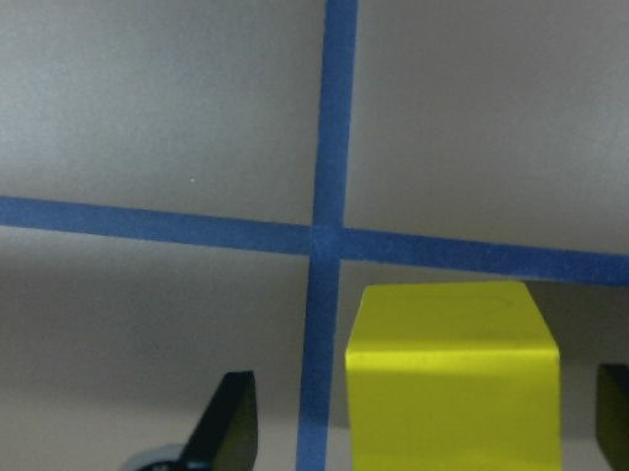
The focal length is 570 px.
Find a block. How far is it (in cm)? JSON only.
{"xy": [453, 363], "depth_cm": 12.5}
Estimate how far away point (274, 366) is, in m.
0.192
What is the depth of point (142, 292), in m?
0.193
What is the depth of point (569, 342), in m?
0.184
